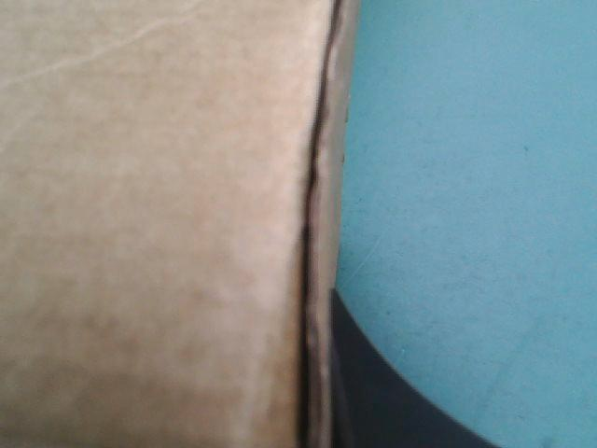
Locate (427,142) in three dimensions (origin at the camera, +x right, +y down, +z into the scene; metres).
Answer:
(0.071, -0.033, 0.252)

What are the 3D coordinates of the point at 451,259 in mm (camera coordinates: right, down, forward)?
(77, 29, 231)

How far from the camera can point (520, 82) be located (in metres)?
0.26

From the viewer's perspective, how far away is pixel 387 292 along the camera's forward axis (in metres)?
0.23

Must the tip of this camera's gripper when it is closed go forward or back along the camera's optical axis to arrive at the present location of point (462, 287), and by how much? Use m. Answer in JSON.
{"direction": "forward", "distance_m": 0.104}

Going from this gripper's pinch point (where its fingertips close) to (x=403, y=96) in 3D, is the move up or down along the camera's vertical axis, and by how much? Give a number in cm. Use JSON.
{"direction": "up", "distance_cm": 9.2}

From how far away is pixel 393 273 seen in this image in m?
0.23

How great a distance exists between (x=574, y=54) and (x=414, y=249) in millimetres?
142

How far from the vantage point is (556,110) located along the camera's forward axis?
248mm

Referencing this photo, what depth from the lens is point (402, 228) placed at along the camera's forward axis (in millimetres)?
238

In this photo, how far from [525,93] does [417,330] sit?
141 millimetres

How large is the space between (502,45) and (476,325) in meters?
0.16

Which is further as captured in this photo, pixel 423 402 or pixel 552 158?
pixel 552 158

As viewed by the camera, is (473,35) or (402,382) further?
(473,35)

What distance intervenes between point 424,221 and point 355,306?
0.185ft

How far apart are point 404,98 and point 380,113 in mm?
16

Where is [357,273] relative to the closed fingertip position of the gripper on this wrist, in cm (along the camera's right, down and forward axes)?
(2.9, 0.4, 11.2)

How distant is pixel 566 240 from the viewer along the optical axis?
0.746 feet

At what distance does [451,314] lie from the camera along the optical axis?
0.733 feet

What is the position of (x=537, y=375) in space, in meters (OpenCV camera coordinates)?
(0.109, 0.079, 0.211)

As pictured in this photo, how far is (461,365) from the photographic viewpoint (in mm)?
217

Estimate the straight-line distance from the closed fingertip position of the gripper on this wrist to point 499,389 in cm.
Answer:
13.8

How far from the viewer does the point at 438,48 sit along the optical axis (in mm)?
268

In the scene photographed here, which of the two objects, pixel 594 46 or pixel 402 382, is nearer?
pixel 402 382

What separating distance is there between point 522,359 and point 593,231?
73mm
